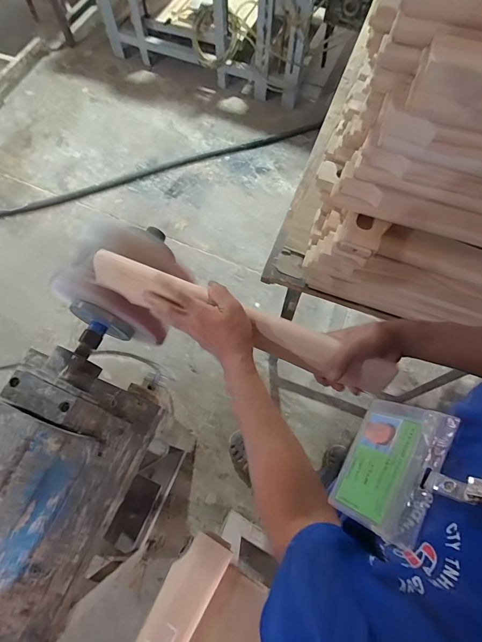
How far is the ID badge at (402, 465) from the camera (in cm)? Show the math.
Edge pixels: (432, 410), (381, 540)
Physical size ≈ 11.2 cm
Size in the image = √((432 - 381)² + (540 - 410)²) = 140 px
Focal length ≈ 360 px
Depth = focal length × physical size / size in the image = 360 × 11.2 / 140 = 28.8 cm
